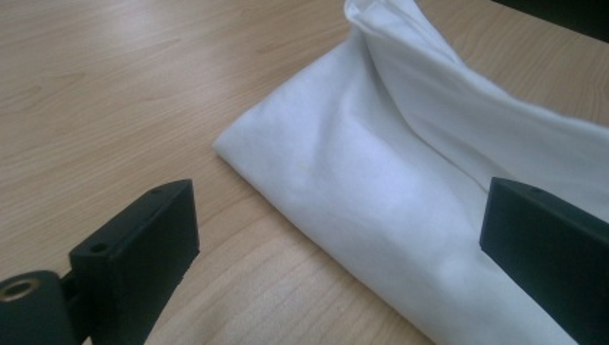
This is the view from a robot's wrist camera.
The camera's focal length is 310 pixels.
**Question:** What distance is the white cloth at 381,166 from the camera at?
**Answer:** 134 mm

**Question:** Is the spot at pixel 275,151 or is the spot at pixel 420,316 the farther one from the camera?
**Answer:** the spot at pixel 275,151

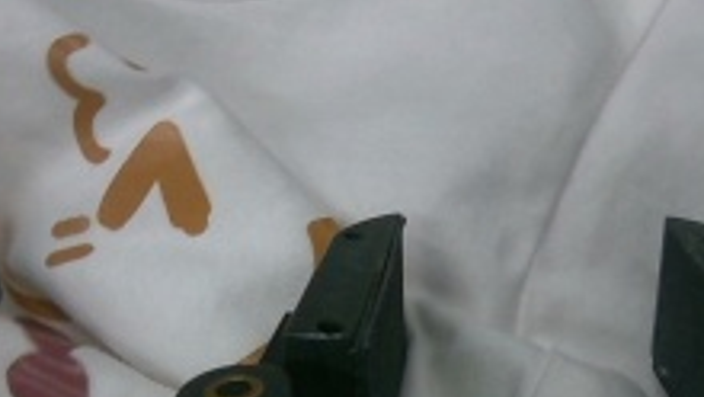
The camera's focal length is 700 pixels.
**Question:** What distance is the spot at pixel 497,152 from the camera at?
**Answer:** 117 mm

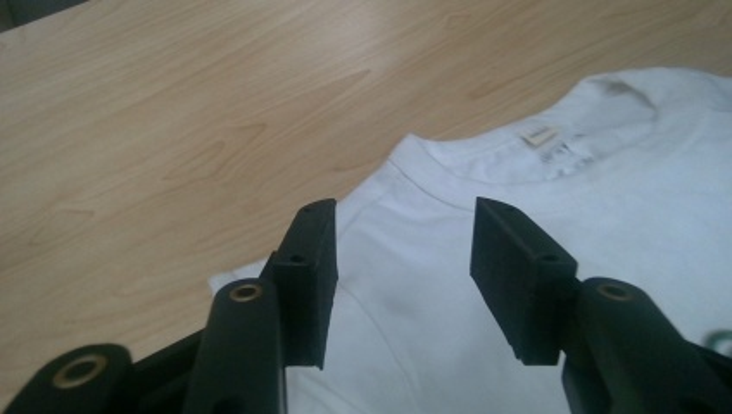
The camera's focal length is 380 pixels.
**Question:** What distance is the shirt at 603,197 from the camera at?
**Answer:** 176 mm

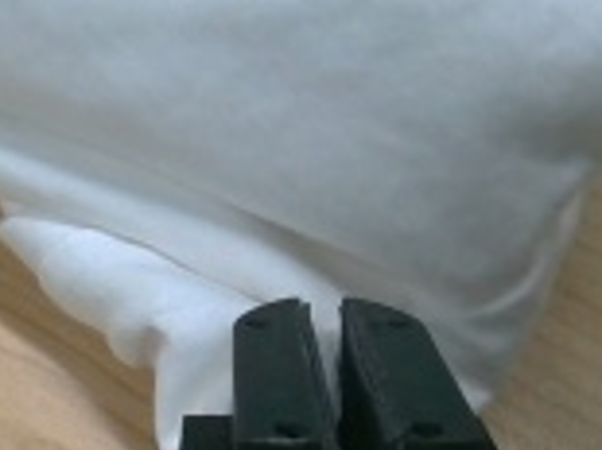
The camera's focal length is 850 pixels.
**Question:** What distance is the spot at pixel 510,195 from the camera at?
**Answer:** 99 mm

